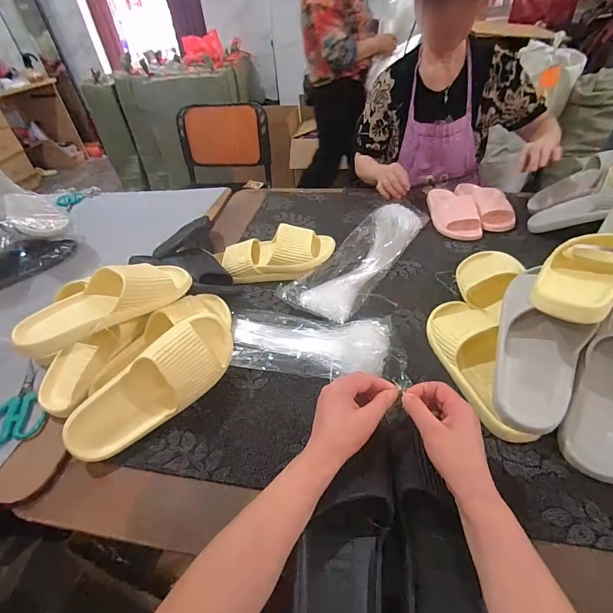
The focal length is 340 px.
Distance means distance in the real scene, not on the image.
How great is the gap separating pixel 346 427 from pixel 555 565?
0.41 meters

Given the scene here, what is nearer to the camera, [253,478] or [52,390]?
[253,478]

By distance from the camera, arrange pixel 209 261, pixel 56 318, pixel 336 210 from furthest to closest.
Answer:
pixel 336 210, pixel 209 261, pixel 56 318

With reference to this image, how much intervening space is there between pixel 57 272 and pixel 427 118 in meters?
1.08

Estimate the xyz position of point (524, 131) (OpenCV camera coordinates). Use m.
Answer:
(0.661, -0.532, 1.038)

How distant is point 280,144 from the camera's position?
2167 mm

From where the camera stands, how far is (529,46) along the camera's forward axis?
6.274ft

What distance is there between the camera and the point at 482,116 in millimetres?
1018

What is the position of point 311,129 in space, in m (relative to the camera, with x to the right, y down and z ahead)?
(0.032, -1.213, 2.345)

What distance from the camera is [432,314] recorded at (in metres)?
0.61

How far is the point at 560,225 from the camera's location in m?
0.76

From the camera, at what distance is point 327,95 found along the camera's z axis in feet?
5.50

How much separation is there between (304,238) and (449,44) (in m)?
0.70

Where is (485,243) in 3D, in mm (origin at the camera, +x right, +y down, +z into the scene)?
(422, -148, 806)

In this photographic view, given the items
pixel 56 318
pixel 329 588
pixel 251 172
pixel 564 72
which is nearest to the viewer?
pixel 329 588

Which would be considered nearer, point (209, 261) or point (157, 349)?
point (157, 349)

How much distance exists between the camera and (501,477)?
0.42 meters

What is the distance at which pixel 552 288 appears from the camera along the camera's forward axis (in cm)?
43.5

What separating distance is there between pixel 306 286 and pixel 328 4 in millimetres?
1351

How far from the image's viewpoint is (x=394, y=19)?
156.5 cm

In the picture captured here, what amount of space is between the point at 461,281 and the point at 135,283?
22.41 inches

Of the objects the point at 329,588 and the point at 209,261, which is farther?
the point at 209,261

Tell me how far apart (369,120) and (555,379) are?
37.39 inches
